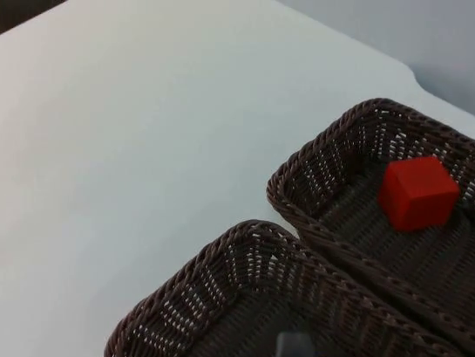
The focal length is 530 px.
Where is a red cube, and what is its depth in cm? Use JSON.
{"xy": [418, 194], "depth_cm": 47.9}
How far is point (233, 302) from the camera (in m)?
0.486
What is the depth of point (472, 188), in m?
0.522
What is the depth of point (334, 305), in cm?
44.9
